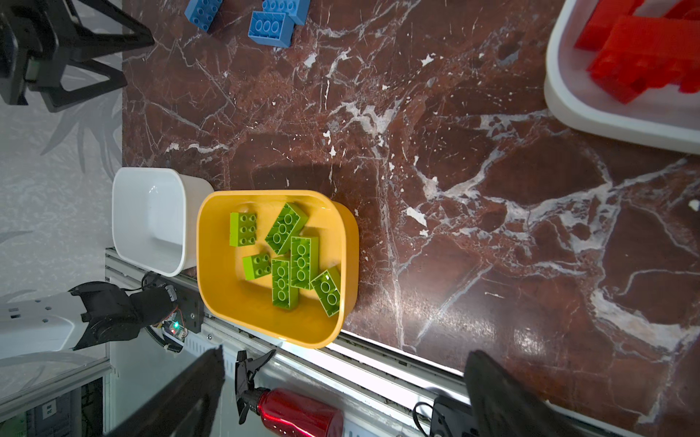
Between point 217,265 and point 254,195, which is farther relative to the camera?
point 217,265

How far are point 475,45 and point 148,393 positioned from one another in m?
0.857

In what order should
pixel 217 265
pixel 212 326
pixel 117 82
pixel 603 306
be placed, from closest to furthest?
pixel 603 306
pixel 117 82
pixel 217 265
pixel 212 326

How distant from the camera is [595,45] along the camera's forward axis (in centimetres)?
19.7

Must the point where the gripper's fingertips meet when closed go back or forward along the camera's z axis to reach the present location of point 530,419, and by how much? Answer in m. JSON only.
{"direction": "back", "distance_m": 0.033}

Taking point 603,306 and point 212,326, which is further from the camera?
point 212,326

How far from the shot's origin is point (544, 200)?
0.224m

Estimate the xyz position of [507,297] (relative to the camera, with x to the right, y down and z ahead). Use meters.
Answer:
(0.163, 0.071, 0.240)

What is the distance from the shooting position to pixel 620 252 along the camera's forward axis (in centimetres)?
20.2

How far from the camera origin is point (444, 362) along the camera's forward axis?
270 millimetres

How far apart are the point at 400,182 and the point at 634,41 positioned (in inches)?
7.28

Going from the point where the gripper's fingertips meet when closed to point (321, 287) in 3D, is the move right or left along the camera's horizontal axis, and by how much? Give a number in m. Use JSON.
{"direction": "left", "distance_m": 0.023}

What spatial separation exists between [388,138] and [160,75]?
51.1 cm

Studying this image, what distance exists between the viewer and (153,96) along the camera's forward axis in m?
0.521

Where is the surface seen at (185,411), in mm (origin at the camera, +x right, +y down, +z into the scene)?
(-45, 52, 72)

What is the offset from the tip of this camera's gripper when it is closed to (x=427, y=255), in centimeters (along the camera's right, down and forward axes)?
(9.8, -1.3, 18.0)

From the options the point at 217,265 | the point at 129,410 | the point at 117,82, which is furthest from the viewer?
the point at 129,410

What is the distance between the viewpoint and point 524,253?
0.763 feet

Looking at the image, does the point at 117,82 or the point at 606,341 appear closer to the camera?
the point at 606,341

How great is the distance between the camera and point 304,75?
34.1cm

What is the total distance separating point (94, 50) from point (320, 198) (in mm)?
221

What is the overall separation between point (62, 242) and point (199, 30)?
0.574 m

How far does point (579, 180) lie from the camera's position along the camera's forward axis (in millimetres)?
212

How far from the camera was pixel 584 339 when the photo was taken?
215 mm

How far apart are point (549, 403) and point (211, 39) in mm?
649

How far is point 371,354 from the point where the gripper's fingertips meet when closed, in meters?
0.251

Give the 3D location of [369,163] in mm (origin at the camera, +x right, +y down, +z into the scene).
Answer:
(36, -64, 302)
